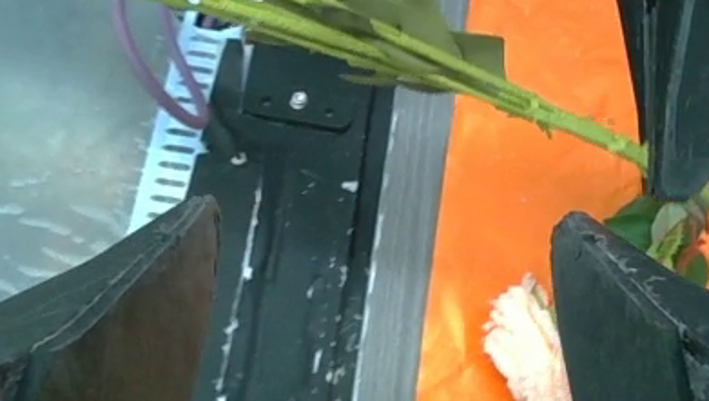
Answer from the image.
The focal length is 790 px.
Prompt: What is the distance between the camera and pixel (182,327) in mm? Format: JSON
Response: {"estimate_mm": 132}

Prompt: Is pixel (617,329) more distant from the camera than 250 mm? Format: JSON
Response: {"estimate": false}

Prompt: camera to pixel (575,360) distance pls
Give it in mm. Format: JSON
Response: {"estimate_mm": 131}

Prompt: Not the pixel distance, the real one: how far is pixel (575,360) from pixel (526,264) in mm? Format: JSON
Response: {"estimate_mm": 358}

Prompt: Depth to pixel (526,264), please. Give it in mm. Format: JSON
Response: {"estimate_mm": 482}

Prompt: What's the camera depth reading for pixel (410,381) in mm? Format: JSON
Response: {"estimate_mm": 455}

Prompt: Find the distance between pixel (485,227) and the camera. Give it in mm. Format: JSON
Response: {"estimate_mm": 488}

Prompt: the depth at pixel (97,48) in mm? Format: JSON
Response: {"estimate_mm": 496}

